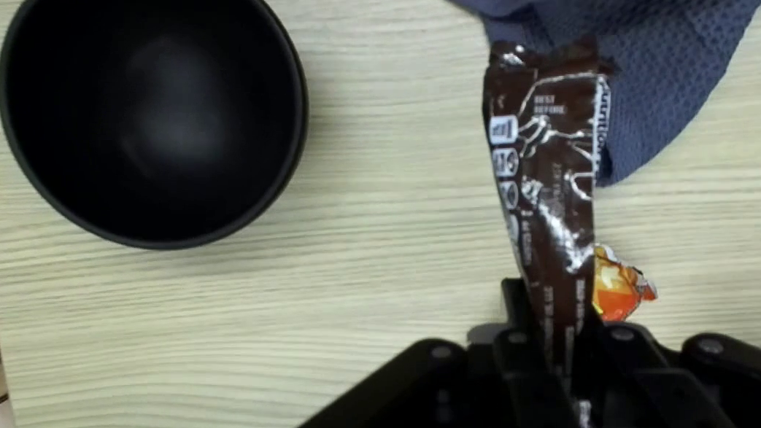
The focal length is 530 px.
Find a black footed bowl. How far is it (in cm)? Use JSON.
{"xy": [152, 86], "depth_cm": 25.8}
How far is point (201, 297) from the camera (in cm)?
29.0
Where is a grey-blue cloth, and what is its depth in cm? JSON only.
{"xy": [667, 39], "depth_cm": 25.3}
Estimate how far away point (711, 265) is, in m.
0.30
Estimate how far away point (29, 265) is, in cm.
28.3
